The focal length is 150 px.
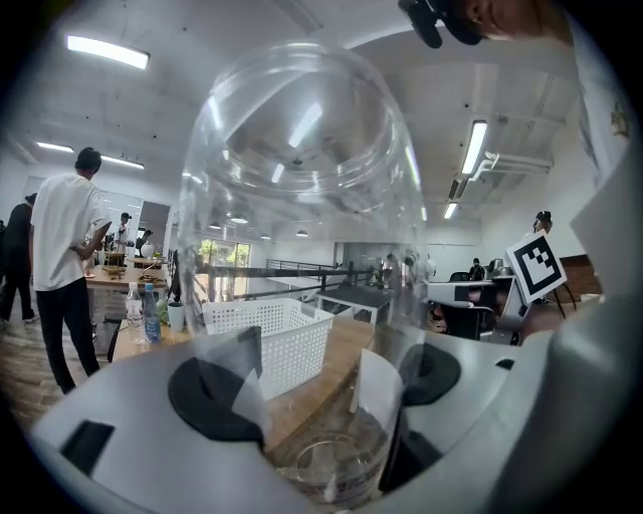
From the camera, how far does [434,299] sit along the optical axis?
16.4cm

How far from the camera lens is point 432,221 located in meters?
4.64
